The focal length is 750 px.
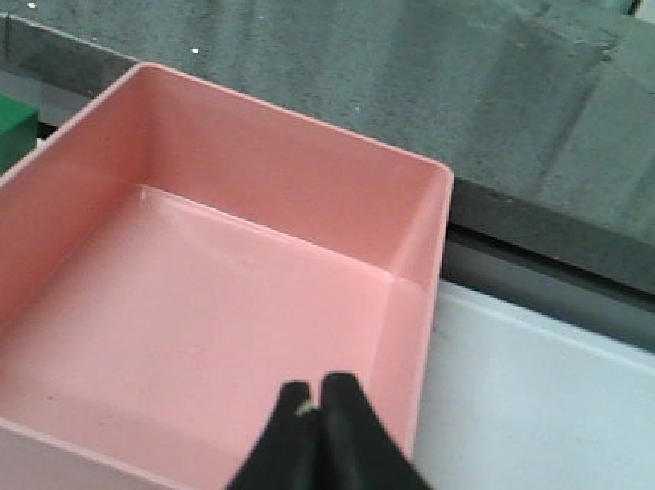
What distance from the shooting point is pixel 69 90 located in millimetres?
570

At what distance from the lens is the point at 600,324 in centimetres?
60.2

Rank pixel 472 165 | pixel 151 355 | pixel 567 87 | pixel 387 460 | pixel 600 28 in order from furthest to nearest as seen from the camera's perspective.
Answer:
pixel 600 28 > pixel 567 87 > pixel 472 165 > pixel 151 355 > pixel 387 460

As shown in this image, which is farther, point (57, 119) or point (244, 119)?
point (57, 119)

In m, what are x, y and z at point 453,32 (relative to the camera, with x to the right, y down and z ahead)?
(0.135, -0.229, 0.810)

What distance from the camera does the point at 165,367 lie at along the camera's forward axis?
444mm

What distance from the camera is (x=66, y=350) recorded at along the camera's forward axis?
0.43 meters

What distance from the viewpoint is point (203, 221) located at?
22.31 inches

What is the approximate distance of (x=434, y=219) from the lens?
0.51 metres

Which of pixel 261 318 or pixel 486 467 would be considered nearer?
pixel 486 467

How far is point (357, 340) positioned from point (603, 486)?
17.8cm

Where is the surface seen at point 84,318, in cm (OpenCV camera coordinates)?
(-14.8, 4.5, 45.5)

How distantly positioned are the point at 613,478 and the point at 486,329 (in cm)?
13.4

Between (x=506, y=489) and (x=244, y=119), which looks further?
(x=244, y=119)

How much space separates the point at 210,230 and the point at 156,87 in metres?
0.11

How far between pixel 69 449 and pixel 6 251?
0.551 feet

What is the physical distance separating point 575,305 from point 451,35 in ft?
1.13

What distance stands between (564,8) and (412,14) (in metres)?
0.31

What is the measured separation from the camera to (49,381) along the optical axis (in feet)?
1.35

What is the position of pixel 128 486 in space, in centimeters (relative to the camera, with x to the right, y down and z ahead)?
(-7.4, 9.0, 28.3)

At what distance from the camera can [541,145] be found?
2.078 ft

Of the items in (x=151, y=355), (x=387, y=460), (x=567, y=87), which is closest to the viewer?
(x=387, y=460)

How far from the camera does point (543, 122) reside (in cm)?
67.6
